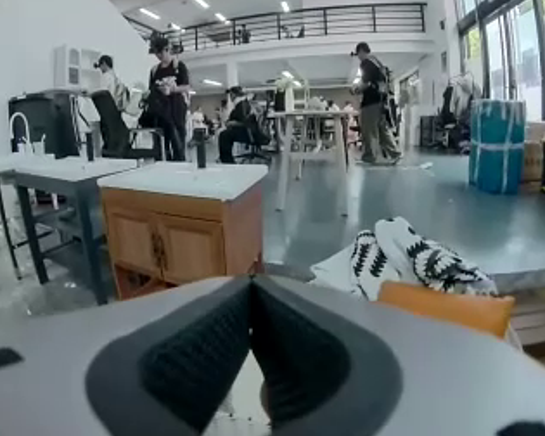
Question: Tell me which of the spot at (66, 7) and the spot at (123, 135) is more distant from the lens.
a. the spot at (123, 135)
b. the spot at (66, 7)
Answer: b

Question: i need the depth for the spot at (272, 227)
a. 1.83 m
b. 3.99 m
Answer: a

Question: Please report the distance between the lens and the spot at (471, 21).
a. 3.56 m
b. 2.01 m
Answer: a

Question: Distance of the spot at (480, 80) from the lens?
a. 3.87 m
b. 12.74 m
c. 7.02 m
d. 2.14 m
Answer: a

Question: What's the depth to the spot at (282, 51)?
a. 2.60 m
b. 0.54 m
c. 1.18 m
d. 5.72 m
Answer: d

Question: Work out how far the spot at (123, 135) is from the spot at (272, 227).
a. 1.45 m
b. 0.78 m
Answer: a

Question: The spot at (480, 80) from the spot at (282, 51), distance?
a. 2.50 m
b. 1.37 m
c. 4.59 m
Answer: c

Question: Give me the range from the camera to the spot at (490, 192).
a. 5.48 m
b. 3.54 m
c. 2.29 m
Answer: c

